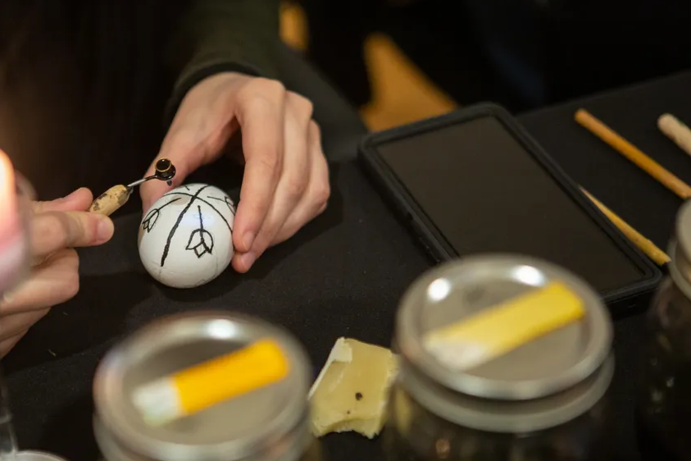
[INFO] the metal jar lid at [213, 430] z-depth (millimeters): 504
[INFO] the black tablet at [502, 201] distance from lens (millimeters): 766
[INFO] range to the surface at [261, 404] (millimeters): 512
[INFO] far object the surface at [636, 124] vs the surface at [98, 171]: surface at [98, 171]
